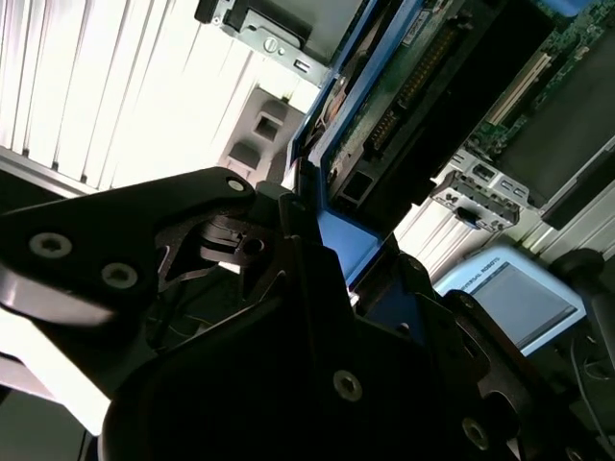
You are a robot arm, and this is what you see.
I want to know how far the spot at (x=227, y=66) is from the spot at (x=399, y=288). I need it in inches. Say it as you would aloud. sixteen inches
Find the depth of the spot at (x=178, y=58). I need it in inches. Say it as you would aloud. seventeen inches
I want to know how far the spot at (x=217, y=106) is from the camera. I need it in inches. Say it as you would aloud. eighteen inches
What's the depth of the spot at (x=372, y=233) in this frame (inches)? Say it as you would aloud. five inches
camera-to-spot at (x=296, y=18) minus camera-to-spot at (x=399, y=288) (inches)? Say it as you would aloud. six inches
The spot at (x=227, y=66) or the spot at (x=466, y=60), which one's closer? the spot at (x=466, y=60)
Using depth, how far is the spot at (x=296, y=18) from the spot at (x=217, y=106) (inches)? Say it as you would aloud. eight inches
